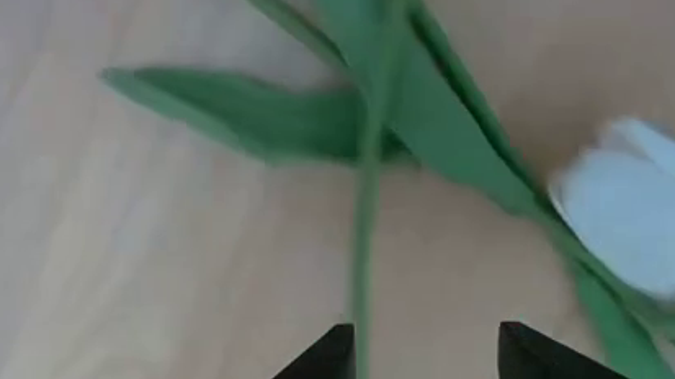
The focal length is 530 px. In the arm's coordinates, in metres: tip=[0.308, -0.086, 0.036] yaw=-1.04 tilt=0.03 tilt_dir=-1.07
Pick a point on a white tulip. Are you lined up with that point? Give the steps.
White tulip: at (656, 226)
Going straight down, the gripper lands at: (405, 263)
Gap right in the picture ~ 0.054 m
Gap up in the picture ~ 0.018 m
Picture right, in the arm's axes = (cos(yaw), sin(yaw)) = (cos(-1.04), sin(-1.04)) = (0.506, -0.862)
Picture up, in the arm's axes = (-sin(yaw), cos(yaw)) = (0.862, 0.506)
Move = gap right * picture right + gap up * picture up = 0.054 * (0.506, -0.862) + 0.018 * (0.862, 0.506) = (0.043, -0.037) m
Goal = tip + move = (0.308, -0.086) + (0.043, -0.037) = (0.351, -0.123) m
Length of the move = sqrt(0.043**2 + (-0.037)**2) = 0.057 m
Lined up (within 0.02 m)? 0.057 >= 0.02, so no
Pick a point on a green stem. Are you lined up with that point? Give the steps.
Green stem: at (365, 258)
Going straight down, the gripper lands at: (405, 263)
Gap right in the picture ~ -0.011 m
Gap up in the picture ~ 0.001 m
Picture right, in the arm's axes = (cos(yaw), sin(yaw)) = (cos(-1.04), sin(-1.04)) = (0.506, -0.862)
Picture up, in the arm's axes = (-sin(yaw), cos(yaw)) = (0.862, 0.506)
Move = gap right * picture right + gap up * picture up = -0.011 * (0.506, -0.862) + 0.001 * (0.862, 0.506) = (-0.005, 0.010) m
Goal = tip + move = (0.308, -0.086) + (-0.005, 0.010) = (0.303, -0.076) m
Length of the move = sqrt((-0.005)**2 + 0.010**2) = 0.011 m
Lined up (within 0.02 m)? 0.011 < 0.02, so yes
